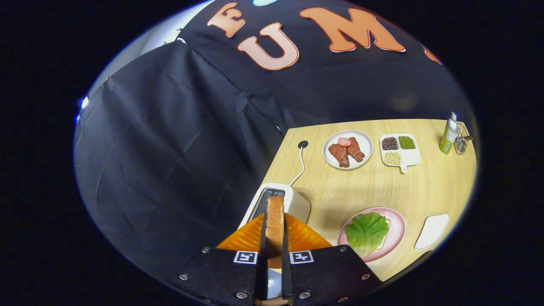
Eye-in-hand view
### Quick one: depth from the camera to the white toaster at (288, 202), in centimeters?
32.6 centimeters

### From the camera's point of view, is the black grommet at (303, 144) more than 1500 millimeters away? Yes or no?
no

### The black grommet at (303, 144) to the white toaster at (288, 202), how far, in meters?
0.433 meters

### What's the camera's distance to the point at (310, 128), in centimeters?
76.1 centimeters

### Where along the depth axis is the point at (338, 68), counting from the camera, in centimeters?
46.3 centimeters

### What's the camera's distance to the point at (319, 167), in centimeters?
54.5 centimeters

